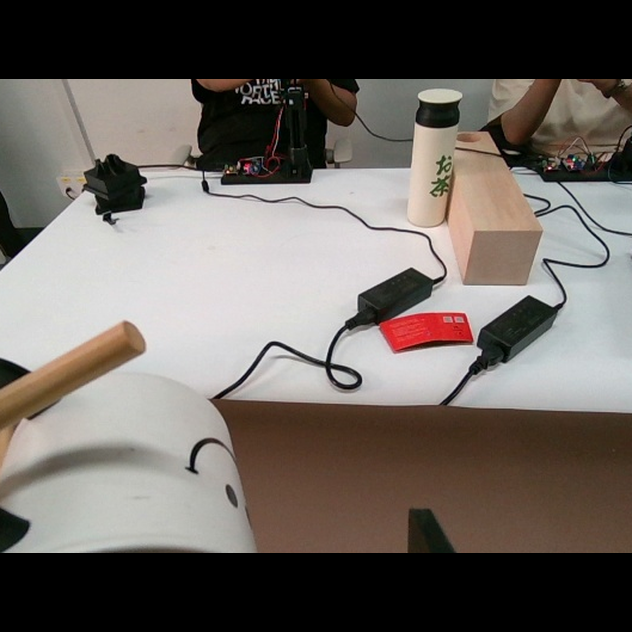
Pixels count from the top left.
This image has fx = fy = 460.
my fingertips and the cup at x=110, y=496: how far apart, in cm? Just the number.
5.9
